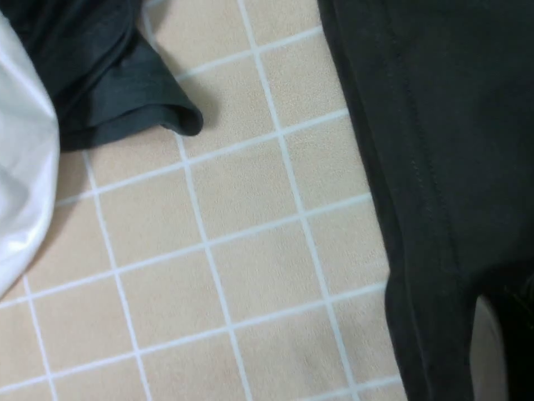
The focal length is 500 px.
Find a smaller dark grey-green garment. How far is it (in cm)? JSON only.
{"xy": [124, 94], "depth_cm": 22.4}
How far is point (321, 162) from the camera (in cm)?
22.3
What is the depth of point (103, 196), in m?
0.240
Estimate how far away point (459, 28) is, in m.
0.207
